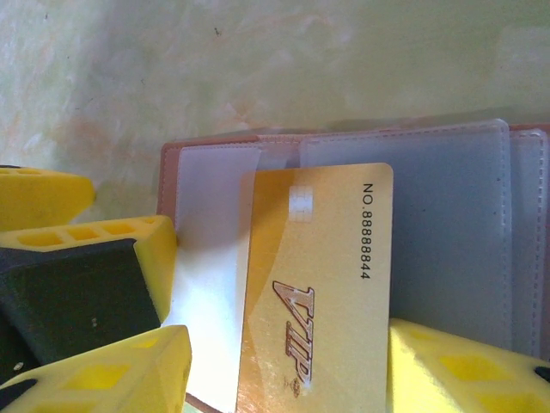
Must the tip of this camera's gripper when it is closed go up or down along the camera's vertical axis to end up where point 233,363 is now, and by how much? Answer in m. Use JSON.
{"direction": "down", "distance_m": 0.020}

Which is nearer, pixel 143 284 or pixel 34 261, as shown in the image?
pixel 34 261

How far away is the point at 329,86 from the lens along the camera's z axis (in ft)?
0.370

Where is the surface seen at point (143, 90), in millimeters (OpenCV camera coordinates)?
(-69, -60, 171)

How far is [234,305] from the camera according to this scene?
12.2 centimetres

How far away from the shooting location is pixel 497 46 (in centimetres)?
8.6

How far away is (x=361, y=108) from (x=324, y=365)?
7.8 cm

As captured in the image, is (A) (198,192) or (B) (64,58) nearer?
(A) (198,192)

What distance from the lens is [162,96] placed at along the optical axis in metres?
0.162

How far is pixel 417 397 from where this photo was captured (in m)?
0.071

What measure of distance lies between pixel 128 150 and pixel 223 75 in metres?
0.071

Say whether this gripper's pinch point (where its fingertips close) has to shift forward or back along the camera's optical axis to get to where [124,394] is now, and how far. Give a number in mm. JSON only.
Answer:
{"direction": "back", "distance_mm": 33}

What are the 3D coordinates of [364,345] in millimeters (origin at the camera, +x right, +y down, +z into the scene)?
(23, 36, 87)

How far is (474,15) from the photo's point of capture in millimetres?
90

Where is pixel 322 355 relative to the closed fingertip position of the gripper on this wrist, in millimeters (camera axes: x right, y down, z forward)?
(11, 6, 2)

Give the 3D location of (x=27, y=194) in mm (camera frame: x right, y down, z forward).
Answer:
(-126, -6, 167)

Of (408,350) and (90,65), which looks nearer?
(408,350)

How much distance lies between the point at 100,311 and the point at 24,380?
3.5cm

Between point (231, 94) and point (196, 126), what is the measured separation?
0.023 metres

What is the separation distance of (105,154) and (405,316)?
174mm

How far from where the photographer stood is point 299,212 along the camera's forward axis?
4.06 inches

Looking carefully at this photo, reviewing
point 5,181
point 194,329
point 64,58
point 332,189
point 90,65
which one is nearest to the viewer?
point 332,189

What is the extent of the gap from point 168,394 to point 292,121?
9.1cm

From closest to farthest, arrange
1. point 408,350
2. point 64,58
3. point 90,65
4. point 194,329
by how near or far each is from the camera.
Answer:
point 408,350 → point 194,329 → point 90,65 → point 64,58

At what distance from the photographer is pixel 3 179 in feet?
0.516

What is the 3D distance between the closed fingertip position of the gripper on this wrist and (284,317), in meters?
0.012

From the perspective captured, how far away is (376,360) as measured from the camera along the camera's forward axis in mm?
85
